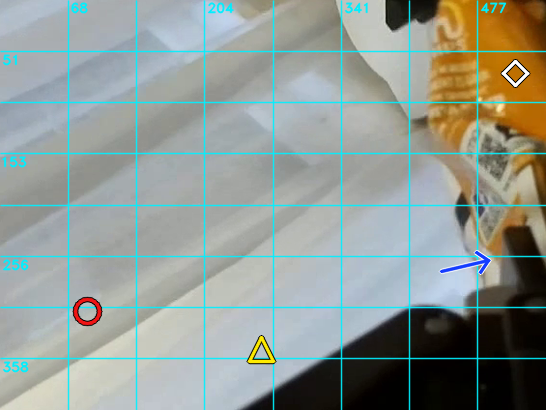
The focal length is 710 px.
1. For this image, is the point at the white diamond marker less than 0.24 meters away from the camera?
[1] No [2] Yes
2
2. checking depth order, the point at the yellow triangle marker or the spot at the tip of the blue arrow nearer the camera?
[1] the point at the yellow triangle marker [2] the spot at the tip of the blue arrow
2
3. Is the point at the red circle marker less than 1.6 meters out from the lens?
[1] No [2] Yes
2
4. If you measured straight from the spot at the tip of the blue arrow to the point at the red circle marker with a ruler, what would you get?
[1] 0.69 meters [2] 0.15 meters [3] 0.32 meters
1
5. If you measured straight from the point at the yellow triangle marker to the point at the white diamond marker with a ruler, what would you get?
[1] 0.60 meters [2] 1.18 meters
1
